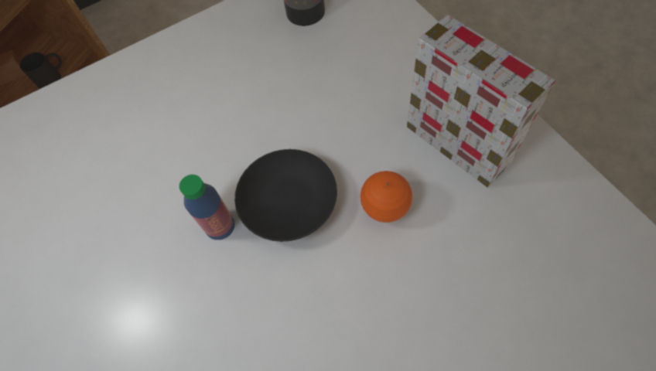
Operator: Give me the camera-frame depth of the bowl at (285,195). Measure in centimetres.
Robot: approx. 74.0 cm
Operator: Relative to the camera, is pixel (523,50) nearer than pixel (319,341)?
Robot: no
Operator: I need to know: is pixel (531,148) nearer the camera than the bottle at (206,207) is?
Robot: no
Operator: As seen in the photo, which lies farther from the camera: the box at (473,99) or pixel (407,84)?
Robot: pixel (407,84)
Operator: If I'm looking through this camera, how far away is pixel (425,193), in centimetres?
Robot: approx. 72.9 cm
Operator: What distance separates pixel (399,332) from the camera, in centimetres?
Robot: approx. 63.8 cm
